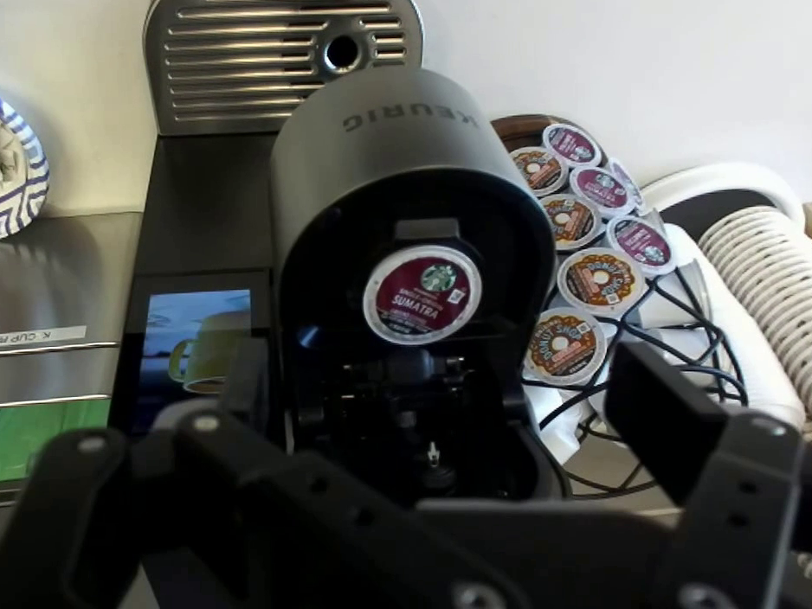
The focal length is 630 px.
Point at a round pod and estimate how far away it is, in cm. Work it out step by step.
Position in the image: (423, 295)
Opposite edges: (362, 311), (480, 278)
Span in pixels = √((480 − 362)² + (311 − 278)²) = 123 px
True span ≈ 5.0 cm
Depth = focal length × true span ÷ span in pixels = 630 × 5.0 ÷ 123 = 25.6 cm
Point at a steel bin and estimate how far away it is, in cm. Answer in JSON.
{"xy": [10, 288], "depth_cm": 50.2}
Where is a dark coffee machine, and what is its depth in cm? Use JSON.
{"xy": [381, 133], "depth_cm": 25.3}
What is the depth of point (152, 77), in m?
0.46
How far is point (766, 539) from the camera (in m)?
0.08
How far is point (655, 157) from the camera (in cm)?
59.7
